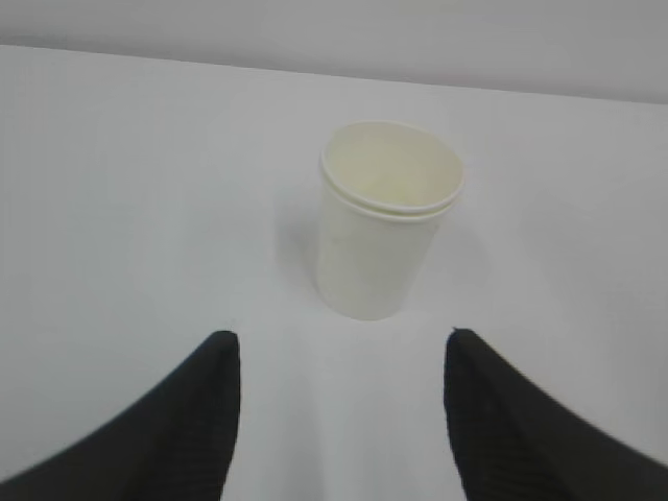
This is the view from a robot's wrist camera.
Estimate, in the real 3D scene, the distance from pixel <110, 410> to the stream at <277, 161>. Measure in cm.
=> I don't see the stream anywhere in the frame.
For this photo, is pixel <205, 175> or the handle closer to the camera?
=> I can't tell, because I don't see any handle.
